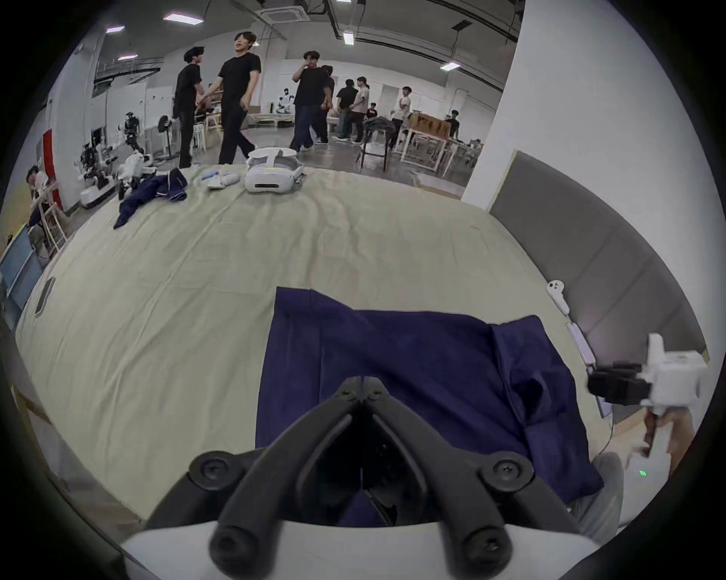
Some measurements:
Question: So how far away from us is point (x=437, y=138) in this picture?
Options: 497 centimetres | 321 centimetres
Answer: 321 centimetres

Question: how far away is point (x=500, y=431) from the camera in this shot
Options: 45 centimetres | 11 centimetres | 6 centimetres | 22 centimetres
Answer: 22 centimetres

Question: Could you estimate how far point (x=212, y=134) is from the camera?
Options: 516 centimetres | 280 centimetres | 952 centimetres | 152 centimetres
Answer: 280 centimetres

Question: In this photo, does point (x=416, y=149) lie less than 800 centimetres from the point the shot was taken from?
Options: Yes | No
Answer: Yes

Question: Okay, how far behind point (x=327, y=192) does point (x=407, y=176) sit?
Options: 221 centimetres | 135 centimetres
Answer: 221 centimetres

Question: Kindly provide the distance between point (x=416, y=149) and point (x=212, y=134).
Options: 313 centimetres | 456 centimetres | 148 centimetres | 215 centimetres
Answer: 456 centimetres

